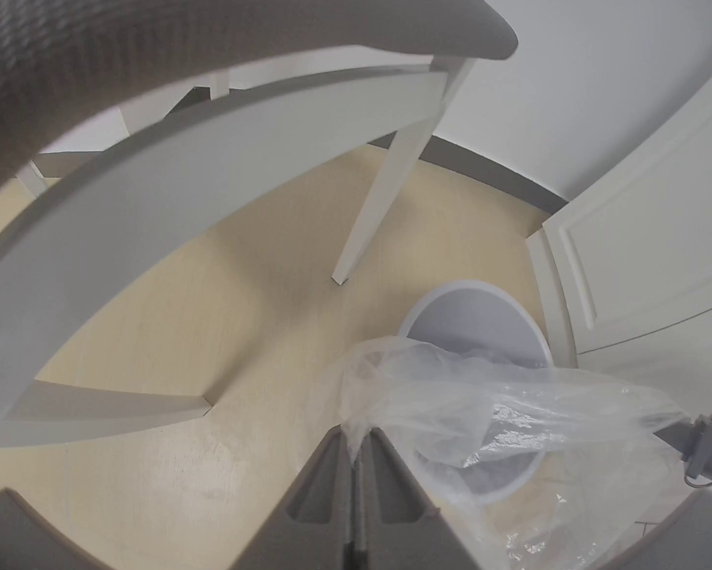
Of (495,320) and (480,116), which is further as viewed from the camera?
(480,116)

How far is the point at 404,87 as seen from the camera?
0.414 ft

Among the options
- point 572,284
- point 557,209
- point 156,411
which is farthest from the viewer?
point 557,209

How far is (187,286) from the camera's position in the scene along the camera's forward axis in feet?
1.314

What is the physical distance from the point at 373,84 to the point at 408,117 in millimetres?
58

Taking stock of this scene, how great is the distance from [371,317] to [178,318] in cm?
35.0

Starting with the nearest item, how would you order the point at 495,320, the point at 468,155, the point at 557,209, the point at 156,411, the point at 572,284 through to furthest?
the point at 156,411, the point at 495,320, the point at 572,284, the point at 468,155, the point at 557,209

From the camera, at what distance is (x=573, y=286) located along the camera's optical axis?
1.747 ft

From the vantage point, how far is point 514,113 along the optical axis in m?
0.548

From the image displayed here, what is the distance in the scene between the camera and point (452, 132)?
64.0cm

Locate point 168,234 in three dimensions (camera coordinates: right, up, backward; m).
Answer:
(-0.067, 0.019, -0.077)

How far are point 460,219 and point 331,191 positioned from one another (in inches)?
14.42

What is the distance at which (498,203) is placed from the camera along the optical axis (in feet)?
2.542

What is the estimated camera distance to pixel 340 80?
93 mm

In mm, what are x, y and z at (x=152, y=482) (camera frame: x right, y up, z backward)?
(-321, -308, -257)

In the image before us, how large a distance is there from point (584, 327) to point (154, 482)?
0.932 meters

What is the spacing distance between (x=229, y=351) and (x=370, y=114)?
0.393 m

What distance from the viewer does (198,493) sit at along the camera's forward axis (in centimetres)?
27.5

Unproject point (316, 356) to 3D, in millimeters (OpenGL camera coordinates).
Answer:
(-68, -123, -419)

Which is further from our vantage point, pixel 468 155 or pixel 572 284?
pixel 468 155

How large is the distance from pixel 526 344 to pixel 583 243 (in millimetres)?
480

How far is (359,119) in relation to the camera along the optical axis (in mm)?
119

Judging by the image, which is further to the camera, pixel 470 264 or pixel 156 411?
pixel 470 264
